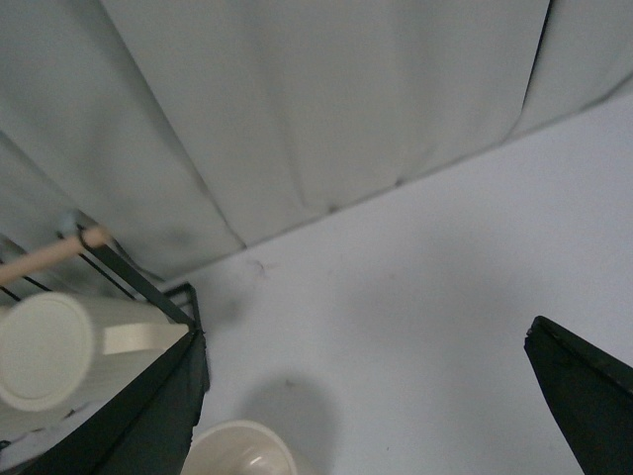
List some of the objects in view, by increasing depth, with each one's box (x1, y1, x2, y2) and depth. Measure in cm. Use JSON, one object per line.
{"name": "white mug", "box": [0, 292, 188, 412], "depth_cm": 24.9}
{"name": "white curtain", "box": [0, 0, 633, 277], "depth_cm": 30.3}

